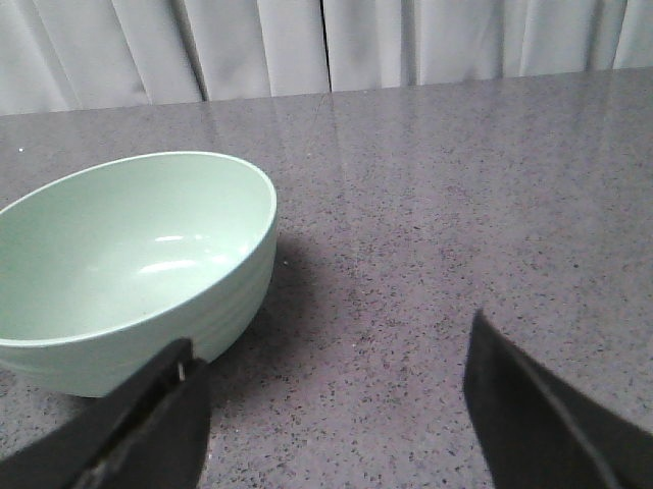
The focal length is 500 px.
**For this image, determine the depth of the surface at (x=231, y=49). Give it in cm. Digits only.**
72.9

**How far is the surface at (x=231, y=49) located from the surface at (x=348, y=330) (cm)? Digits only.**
52.8

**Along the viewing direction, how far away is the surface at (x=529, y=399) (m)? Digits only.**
0.084

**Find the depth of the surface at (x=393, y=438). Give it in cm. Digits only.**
28.0

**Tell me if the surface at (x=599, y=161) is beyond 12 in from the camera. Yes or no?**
Yes

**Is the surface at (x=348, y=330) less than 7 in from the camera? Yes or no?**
No

